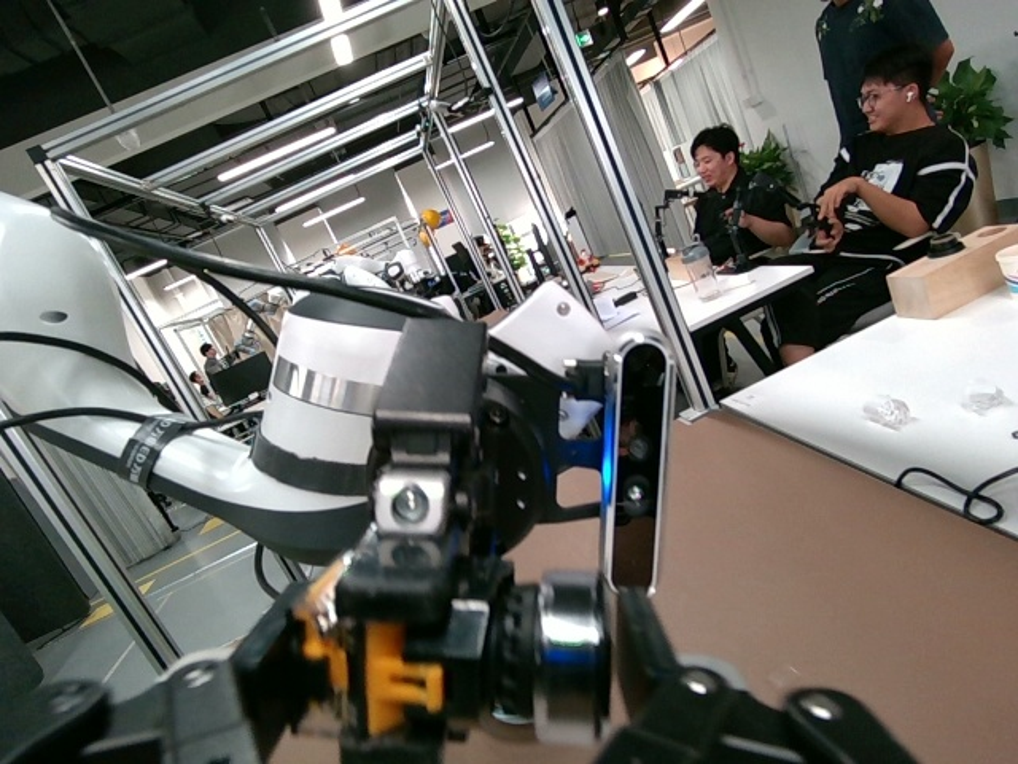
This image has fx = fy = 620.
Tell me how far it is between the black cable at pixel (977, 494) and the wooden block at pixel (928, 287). I'd say 0.64 m.
